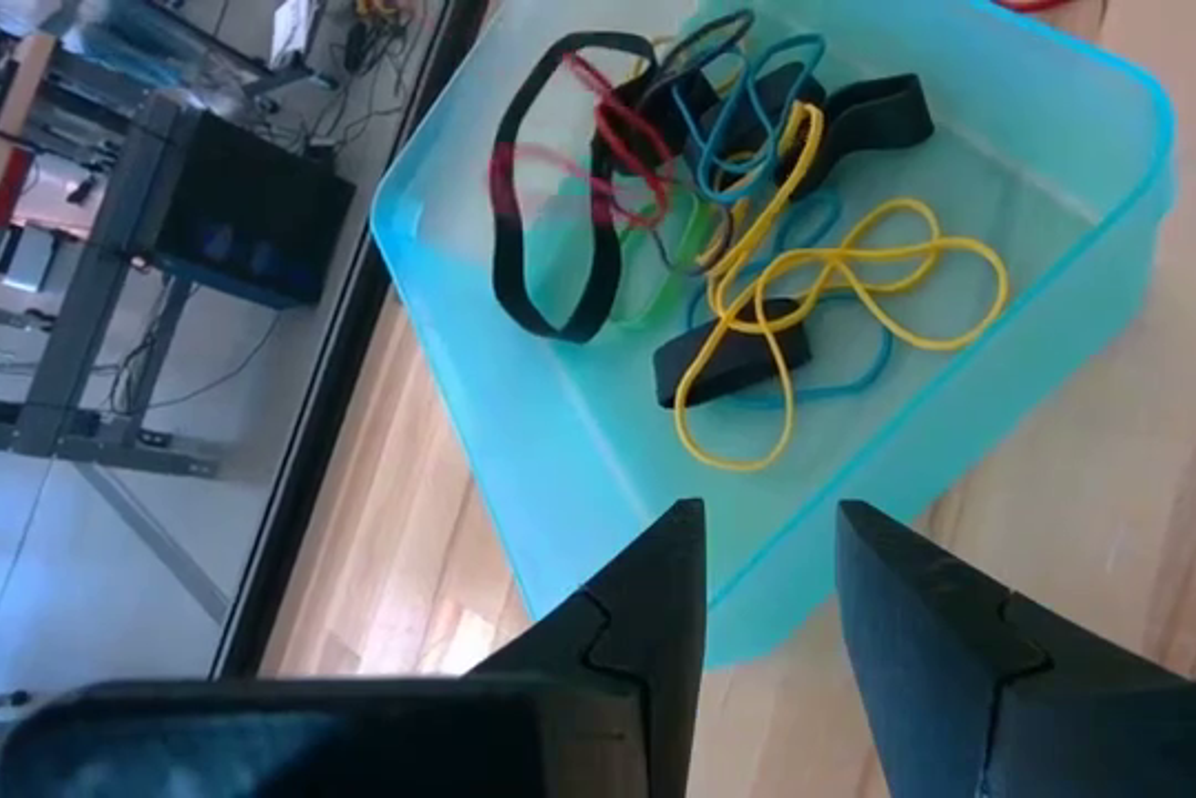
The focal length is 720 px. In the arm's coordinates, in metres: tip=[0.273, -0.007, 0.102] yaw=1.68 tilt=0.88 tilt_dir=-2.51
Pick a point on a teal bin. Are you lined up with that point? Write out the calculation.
Teal bin: at (1042, 167)
Spot straight below the gripper: (949, 601)
Gap right in the image: about 0.044 m
Gap up in the image: about 0.118 m
Image right, in the arm's axes = (cos(yaw), sin(yaw)) = (cos(1.68), sin(1.68)) = (-0.109, 0.994)
Image up, in the arm's axes = (-sin(yaw), cos(yaw)) = (-0.994, -0.109)
Move = gap right * image right + gap up * image up = 0.044 * (-0.109, 0.994) + 0.118 * (-0.994, -0.109) = (-0.122, 0.031) m
New position = tip + move = (0.273, -0.007) + (-0.122, 0.031) = (0.151, 0.024) m
Distance to move = sqrt((-0.122)^2 + 0.031^2) = 0.126 m
Lined up (within 0.02 m)? 0.126 >= 0.02, so no
